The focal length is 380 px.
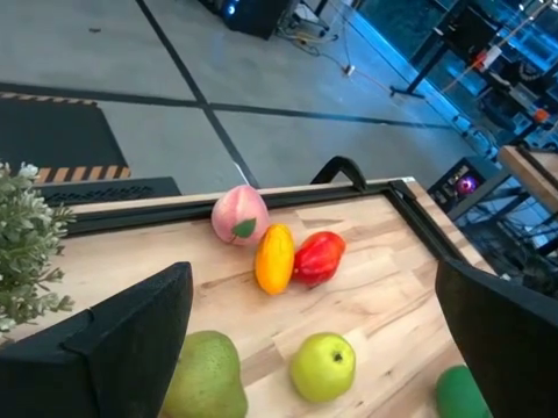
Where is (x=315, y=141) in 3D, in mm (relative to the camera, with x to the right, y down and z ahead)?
(277, -513, 2854)

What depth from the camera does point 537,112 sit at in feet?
12.411

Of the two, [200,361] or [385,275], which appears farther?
[385,275]

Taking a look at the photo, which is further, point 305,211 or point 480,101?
point 480,101

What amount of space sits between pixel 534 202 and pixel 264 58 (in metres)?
2.610

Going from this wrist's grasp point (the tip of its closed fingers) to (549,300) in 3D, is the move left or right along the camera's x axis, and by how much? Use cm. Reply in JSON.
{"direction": "right", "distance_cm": 4.5}

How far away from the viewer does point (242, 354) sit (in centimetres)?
43.4

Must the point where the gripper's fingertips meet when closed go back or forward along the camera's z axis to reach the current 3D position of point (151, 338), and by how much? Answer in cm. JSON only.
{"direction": "back", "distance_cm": 2.8}

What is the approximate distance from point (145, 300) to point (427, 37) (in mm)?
5563

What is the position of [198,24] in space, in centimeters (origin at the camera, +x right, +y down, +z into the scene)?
(-68.5, -156.3, 319.8)

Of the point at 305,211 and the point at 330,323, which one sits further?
the point at 305,211

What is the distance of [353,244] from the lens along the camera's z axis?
686mm

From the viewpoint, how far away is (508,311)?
76 mm

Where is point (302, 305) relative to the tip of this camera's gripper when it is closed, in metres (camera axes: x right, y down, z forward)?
(0.023, 0.117, 0.420)

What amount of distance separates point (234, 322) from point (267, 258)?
0.091 meters

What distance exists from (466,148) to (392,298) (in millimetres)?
4820

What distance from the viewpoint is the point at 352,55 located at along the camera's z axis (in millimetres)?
4962

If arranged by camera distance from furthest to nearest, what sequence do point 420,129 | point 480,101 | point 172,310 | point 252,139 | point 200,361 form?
point 480,101 > point 420,129 > point 252,139 > point 200,361 > point 172,310

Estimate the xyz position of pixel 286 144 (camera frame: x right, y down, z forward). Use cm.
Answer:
(5.3, -44.4, 260.6)

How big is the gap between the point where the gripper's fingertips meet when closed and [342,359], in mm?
347

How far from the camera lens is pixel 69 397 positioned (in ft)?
0.183

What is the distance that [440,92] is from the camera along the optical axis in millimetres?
4973

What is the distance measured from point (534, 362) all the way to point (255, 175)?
84.32 inches

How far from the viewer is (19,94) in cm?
170.0

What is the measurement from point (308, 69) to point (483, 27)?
1.968 meters

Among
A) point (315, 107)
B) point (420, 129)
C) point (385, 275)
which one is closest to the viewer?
point (385, 275)

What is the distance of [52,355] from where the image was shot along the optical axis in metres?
0.057
